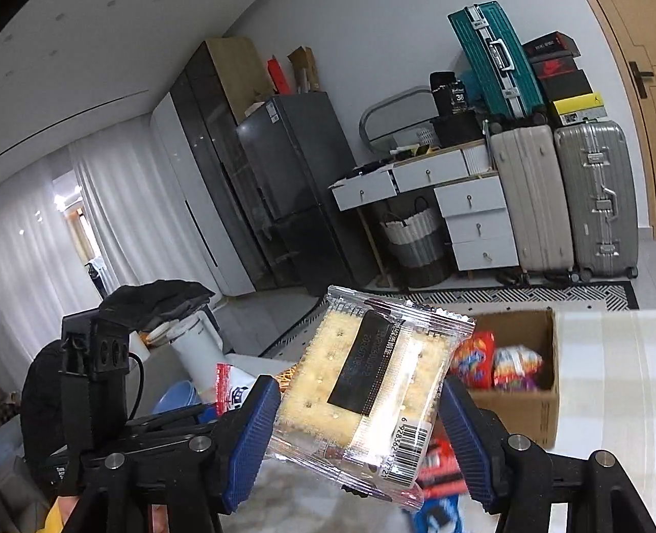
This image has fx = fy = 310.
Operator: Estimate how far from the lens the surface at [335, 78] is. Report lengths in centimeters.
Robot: 222.1 cm.
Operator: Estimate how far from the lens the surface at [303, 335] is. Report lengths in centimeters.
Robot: 211.8 cm.
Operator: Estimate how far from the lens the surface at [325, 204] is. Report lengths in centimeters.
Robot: 219.5 cm.
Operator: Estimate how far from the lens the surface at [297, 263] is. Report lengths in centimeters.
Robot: 266.4 cm.
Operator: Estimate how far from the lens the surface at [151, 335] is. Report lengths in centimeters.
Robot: 134.2 cm.
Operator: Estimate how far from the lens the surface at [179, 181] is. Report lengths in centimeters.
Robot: 332.6 cm.
